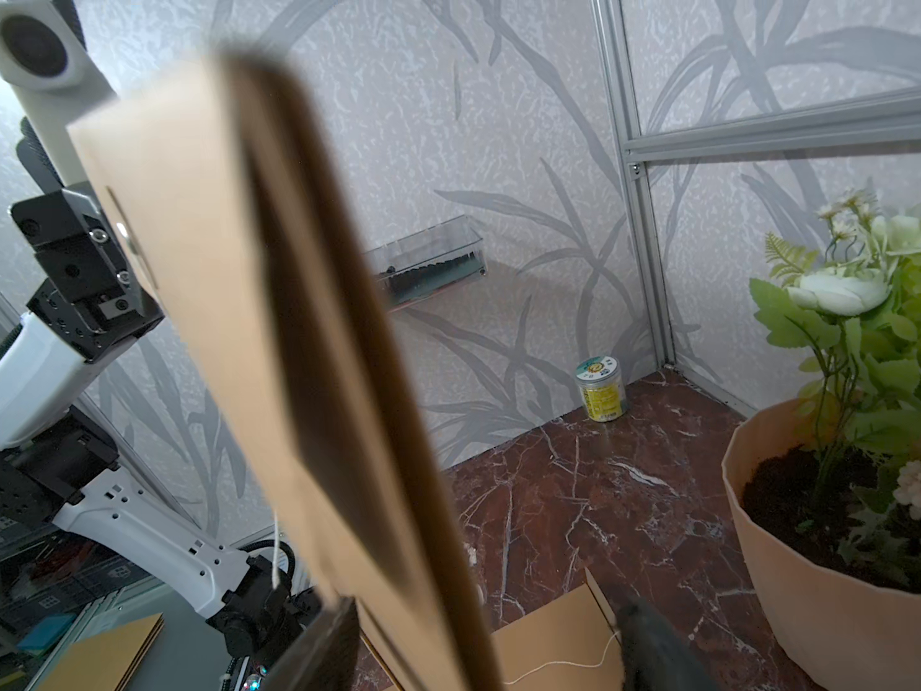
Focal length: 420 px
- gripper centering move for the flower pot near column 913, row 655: 0.283 m to the right / 0.190 m down
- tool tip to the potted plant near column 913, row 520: 0.364 m
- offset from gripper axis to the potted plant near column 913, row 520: 0.301 m to the right / 0.129 m down
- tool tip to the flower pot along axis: 0.110 m
